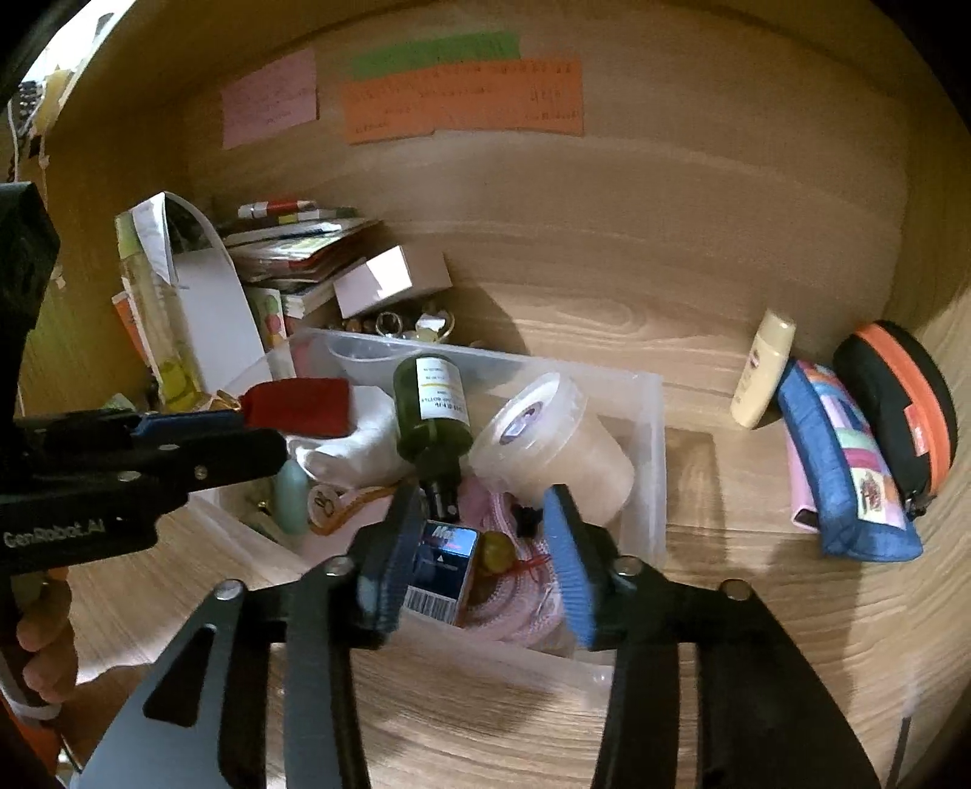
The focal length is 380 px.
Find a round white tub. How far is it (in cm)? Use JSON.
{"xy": [547, 443], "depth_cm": 15.2}
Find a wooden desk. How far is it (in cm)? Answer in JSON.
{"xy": [728, 536], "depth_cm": 19.0}
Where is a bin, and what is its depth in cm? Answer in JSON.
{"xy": [653, 425], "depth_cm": 16.4}
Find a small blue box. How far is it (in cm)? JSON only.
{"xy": [443, 565], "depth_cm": 14.1}
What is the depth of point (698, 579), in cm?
17.1
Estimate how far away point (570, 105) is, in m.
0.207
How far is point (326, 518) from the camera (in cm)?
15.0
